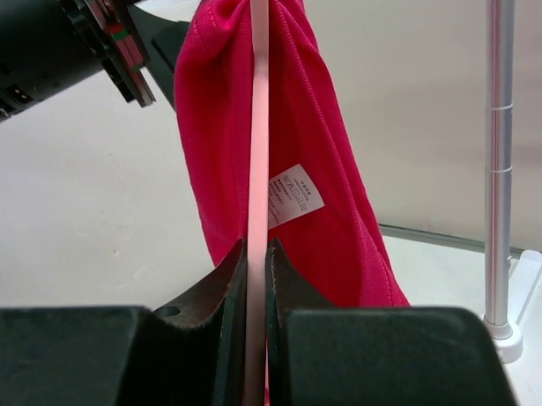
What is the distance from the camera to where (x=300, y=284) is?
0.313ft

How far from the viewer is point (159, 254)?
734 mm

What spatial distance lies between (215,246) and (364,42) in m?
0.591

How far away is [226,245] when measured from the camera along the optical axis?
175 mm

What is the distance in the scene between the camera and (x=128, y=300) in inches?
27.79

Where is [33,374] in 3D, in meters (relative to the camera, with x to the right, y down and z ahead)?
(-0.021, 0.015, 0.030)

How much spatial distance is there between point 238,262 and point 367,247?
0.070m

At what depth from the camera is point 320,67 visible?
6.03 inches

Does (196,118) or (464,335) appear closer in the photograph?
(464,335)

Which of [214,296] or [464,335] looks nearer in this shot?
[464,335]

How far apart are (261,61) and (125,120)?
58.7cm

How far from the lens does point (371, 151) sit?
28.83 inches

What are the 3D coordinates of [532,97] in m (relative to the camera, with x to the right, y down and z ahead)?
(0.382, -0.154, 0.502)

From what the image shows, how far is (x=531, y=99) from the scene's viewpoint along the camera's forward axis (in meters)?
0.504

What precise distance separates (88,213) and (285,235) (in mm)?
579

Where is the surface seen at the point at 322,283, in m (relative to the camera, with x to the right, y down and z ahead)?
(0.025, 0.039, 0.168)

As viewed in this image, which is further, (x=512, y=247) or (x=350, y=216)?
(x=512, y=247)

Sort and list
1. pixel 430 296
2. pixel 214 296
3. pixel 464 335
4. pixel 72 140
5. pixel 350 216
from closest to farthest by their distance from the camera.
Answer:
pixel 464 335 → pixel 214 296 → pixel 350 216 → pixel 430 296 → pixel 72 140

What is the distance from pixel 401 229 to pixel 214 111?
2.226 ft

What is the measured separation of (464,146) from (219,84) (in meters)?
0.572

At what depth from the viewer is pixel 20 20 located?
15.9 cm

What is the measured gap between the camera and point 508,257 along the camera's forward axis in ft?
1.259

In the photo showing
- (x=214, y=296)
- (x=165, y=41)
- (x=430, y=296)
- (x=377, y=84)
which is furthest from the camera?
(x=377, y=84)
